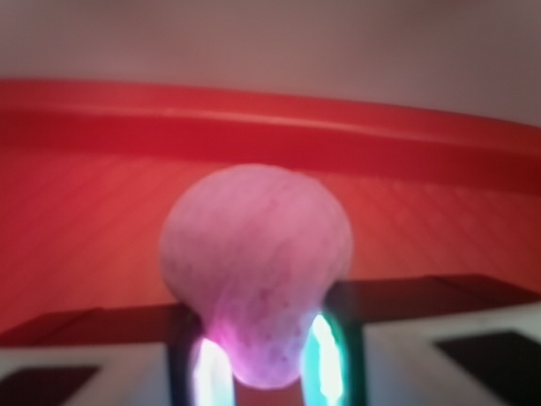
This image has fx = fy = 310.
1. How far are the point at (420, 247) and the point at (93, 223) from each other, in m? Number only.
0.11
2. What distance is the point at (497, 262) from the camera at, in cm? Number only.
11
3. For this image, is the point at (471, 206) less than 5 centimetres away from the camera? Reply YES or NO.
NO
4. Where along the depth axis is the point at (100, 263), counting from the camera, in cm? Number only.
9
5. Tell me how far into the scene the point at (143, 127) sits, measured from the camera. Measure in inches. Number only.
4
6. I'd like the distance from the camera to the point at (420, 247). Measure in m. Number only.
0.11
